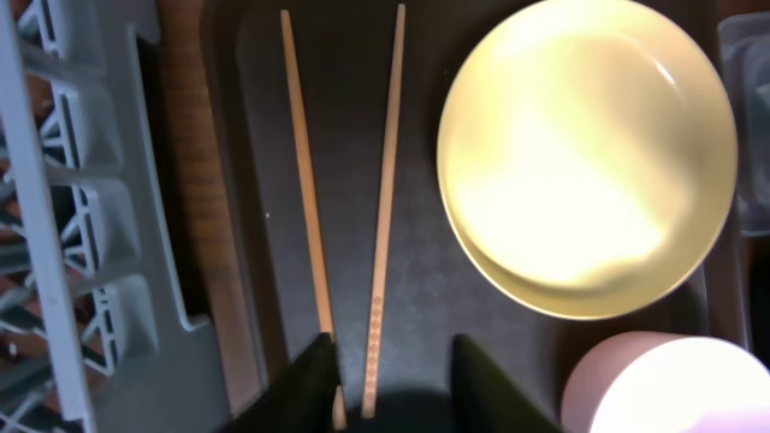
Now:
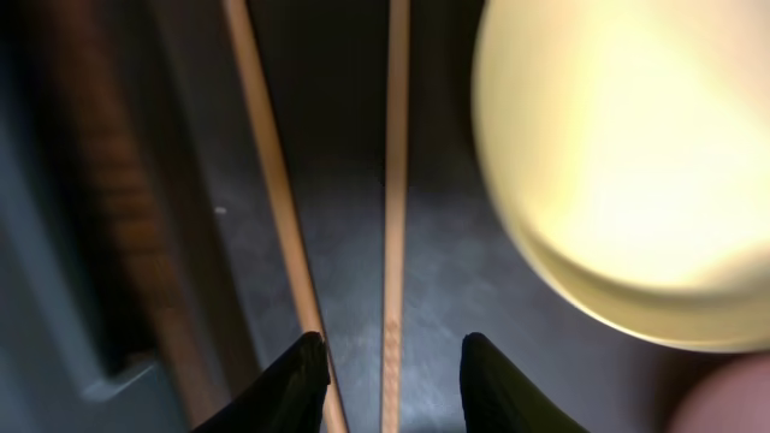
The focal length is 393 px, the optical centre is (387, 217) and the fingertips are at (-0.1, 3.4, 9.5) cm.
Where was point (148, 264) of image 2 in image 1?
[213, 251]
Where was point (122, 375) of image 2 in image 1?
[193, 320]
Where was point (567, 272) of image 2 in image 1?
[494, 270]
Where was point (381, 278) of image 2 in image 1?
[371, 265]
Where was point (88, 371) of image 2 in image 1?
[180, 310]
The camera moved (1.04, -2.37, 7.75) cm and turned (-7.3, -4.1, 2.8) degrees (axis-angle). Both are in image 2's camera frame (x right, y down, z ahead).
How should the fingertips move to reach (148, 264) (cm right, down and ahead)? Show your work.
Same point in image 1: (213, 251)
Lens distortion: small
With the camera's turn undone = (213, 251) rotated by (7.3, 4.1, -2.8) degrees = (247, 208)
Disparity in x = 247 − 148 = 99 px
Pixels from centre = 247 − 387 = -140 px
Depth = (focal length × move right − pixels from centre × move ahead) ÷ disparity = (393 × 1.04 − (-140) × 7.75) ÷ 99 = (408.72 − (-1085)) ÷ 99 = 1493.72 ÷ 99 = 15.1 cm
Right of the camera = (x − centre x) × depth ÷ focal length = (148 − 387) × 15.1 ÷ 393 = -9.2 cm
Down from the camera = (y − centre y) × depth ÷ focal length = (264 − 217) × 15.1 ÷ 393 = 1.8 cm
From the fingertips = (right, down, depth) − fingertips = (-9.2, 1.8, 15.1) − (-0.1, 3.4, 9.5) = (-9.1, -1.6, 5.6) cm
Would the fingertips close on that exact spot? no
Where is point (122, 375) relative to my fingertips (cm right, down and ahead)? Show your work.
Same point in image 1: (193, 320)
Lens distortion: small
With the camera's turn undone = (193, 320) rotated by (7.3, 4.1, -2.8) degrees = (235, 274)
Disparity in x = 235 − 122 = 113 px
Pixels from centre = 235 − 387 = -152 px
Depth = (focal length × move right − pixels from centre × move ahead) ÷ disparity = (393 × 1.04 − (-152) × 7.75) ÷ 113 = (408.72 − (-1178)) ÷ 113 = 1586.72 ÷ 113 = 14.0 cm
Right of the camera ≈ -9.6 cm
Down from the camera ≈ 5.8 cm
From the fingertips = (right, down, depth) − fingertips = (-9.6, 5.8, 14.0) − (-0.1, 3.4, 9.5) = (-9.5, 2.4, 4.5) cm
Would the fingertips close on that exact spot? no
